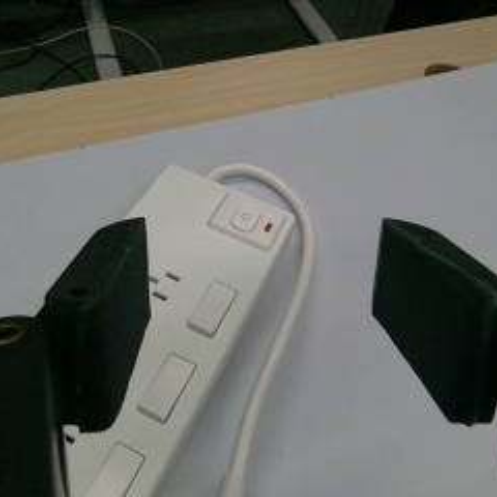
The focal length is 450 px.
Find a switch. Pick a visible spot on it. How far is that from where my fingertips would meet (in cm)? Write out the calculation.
Where the fingertips would meet: at (274, 274), depth ≈ 11.2 cm
Switch: at (158, 398), depth ≈ 19.6 cm
Forward = object depth − fingertip depth = 19.6 − 11.2 = 8.4 cm
Right of the fingertips ≈ -4.3 cm
Down from the fingertips ≈ 5.9 cm
Total distance = √(forward² + right² + down²) = √(8.4² + (-4.3)² + 5.9²) = 11.1 cm
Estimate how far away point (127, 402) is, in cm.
19.6
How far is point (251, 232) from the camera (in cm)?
25.0
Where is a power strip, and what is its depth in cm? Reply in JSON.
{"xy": [216, 232], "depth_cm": 25.1}
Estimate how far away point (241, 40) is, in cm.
158.6
